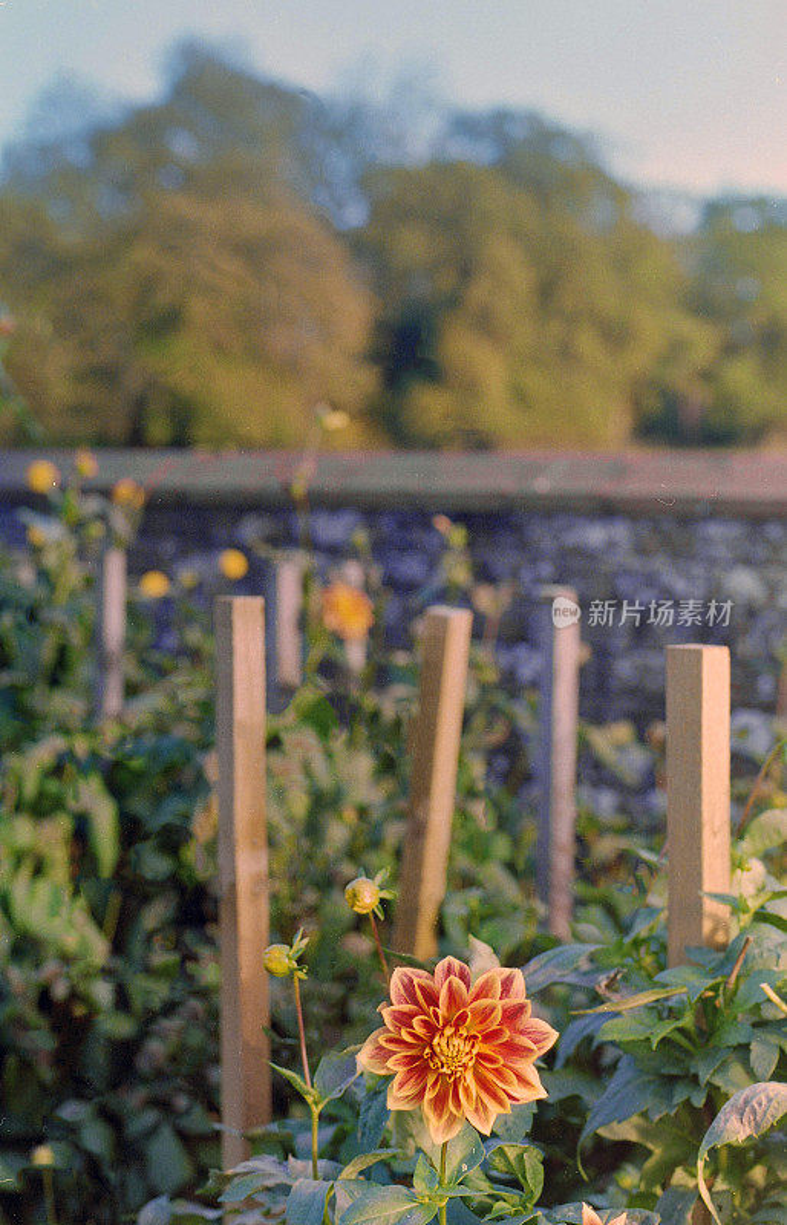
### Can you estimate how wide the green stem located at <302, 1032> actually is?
approx. 0.4 cm

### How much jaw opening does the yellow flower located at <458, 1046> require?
approx. 11.6 cm

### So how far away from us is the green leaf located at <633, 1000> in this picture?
approx. 115.0 cm

